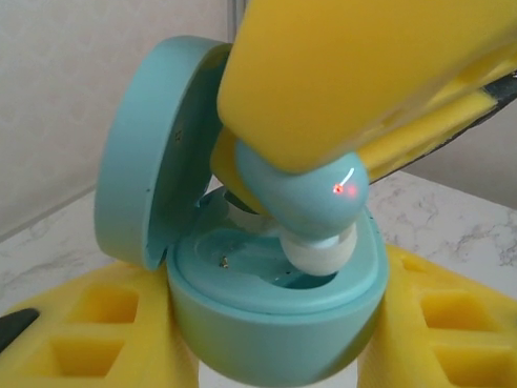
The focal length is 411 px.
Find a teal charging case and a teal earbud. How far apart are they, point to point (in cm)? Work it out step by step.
Teal charging case: at (274, 318), depth ≈ 5.6 cm
Teal earbud: at (302, 191), depth ≈ 5.2 cm
Gap in the image plane ≈ 1.8 cm
Depth gap = 5.6 - 5.2 = 0.4 cm
Distance = sqrt(gap in the image plane^2 + depth gap^2) = sqrt(1.8^2 + 0.4^2) = 1.8 cm
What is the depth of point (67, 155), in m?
0.619
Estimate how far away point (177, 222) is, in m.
0.074
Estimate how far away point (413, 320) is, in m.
0.059
